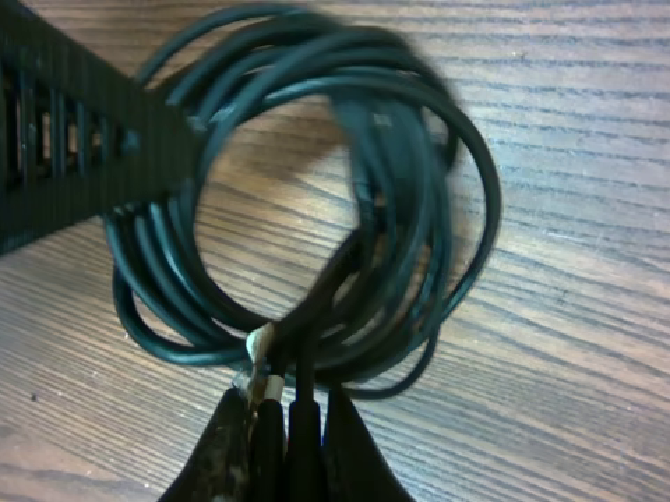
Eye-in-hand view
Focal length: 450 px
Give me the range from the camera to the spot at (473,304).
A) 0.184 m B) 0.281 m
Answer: A
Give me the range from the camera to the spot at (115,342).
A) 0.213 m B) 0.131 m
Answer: A
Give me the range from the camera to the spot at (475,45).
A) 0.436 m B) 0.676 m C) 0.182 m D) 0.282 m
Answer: C
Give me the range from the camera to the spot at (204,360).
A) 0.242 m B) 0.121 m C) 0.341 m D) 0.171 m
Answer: B
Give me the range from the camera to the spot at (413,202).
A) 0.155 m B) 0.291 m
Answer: A
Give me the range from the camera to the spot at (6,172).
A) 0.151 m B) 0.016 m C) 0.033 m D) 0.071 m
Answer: D
